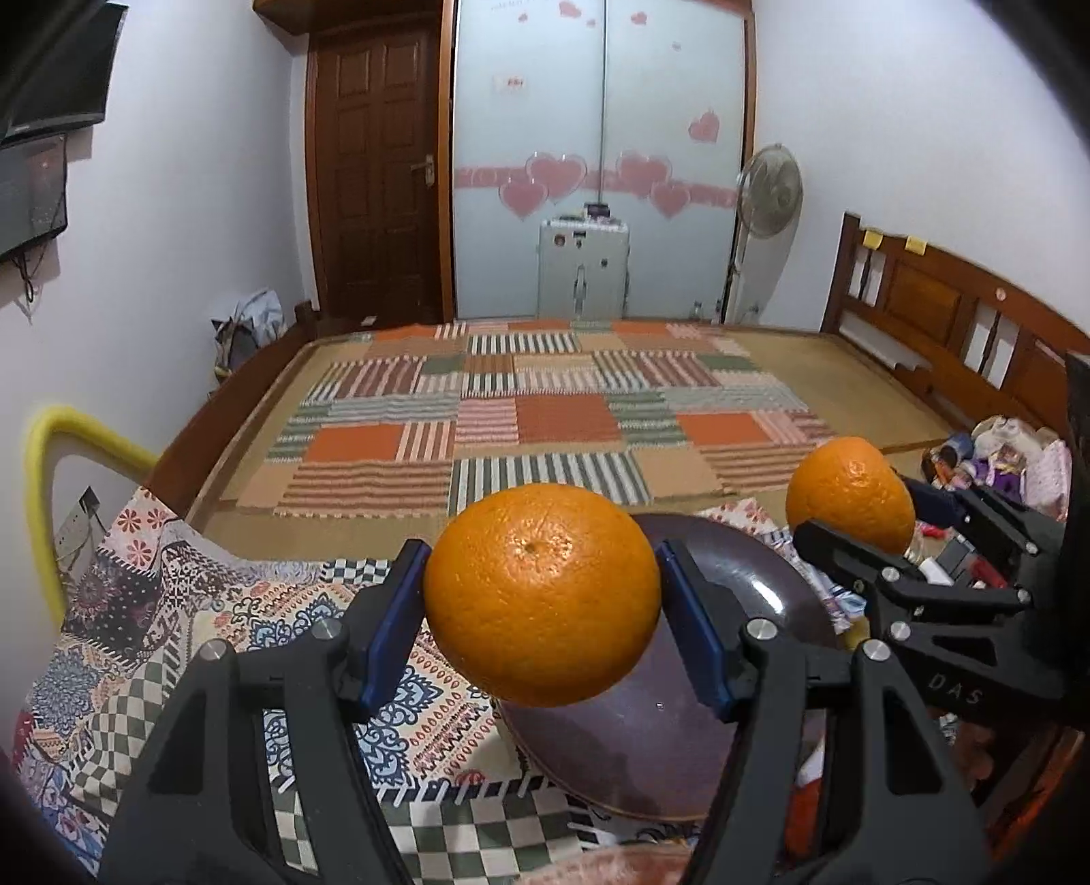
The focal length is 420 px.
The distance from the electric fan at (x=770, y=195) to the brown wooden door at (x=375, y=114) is 217.6 centimetres.
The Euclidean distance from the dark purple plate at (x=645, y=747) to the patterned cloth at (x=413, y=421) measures 69.7 centimetres.
